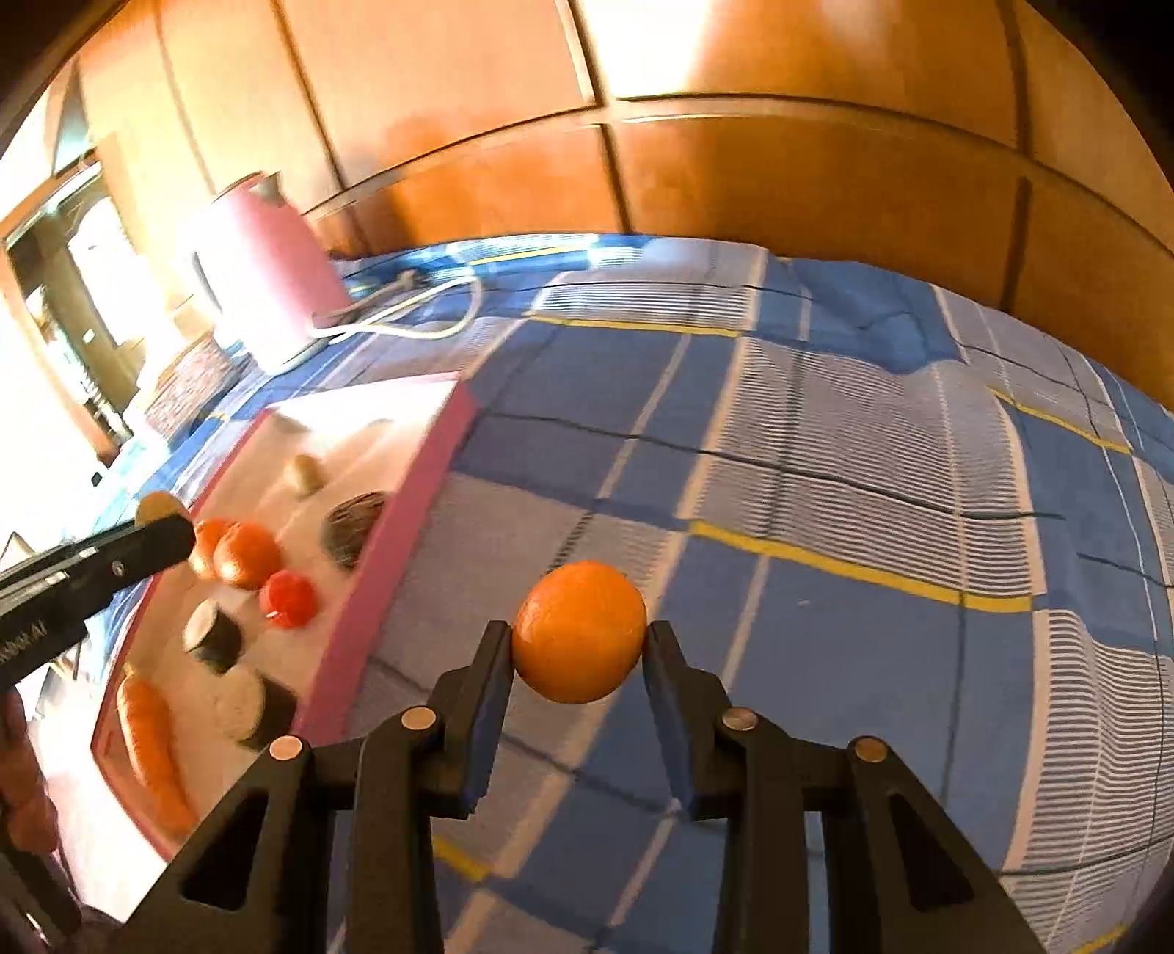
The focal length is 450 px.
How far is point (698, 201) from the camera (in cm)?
33.4
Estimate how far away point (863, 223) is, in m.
0.27
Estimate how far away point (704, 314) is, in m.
0.29
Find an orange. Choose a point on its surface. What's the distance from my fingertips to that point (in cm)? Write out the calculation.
Where the fingertips would meet: at (580, 636), depth ≈ 12.9 cm
Orange: at (580, 624), depth ≈ 11.0 cm
Ahead = object depth - fingertip depth = 11.0 - 12.9 = -1.9 cm
Right of the fingertips ≈ 0.0 cm
Down from the fingertips ≈ -0.9 cm
Distance = sqrt(ahead^2 + right^2 + down^2) = sqrt((-1.9)^2 + 0.0^2 + (-0.9)^2) = 2.1 cm
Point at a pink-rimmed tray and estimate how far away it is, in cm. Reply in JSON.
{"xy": [385, 435], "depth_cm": 27.0}
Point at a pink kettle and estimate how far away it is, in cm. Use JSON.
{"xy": [258, 263], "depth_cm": 34.1}
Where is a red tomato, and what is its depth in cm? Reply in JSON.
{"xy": [287, 594], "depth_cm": 17.5}
